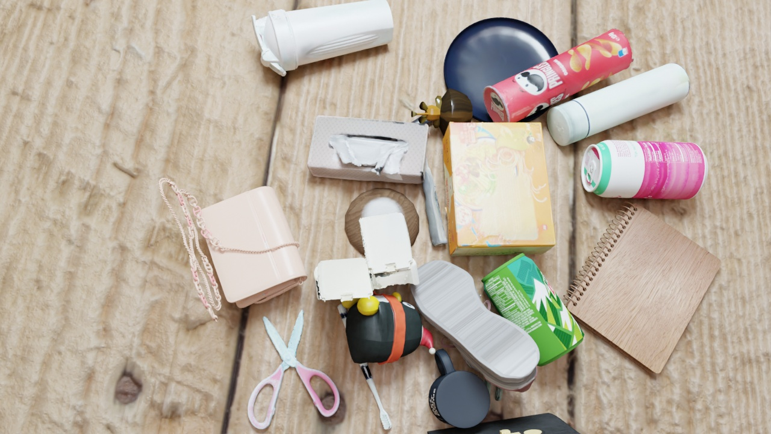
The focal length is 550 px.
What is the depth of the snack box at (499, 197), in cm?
84.0
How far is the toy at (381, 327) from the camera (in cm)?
77.0
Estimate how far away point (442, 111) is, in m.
0.840
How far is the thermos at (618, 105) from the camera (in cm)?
90.4
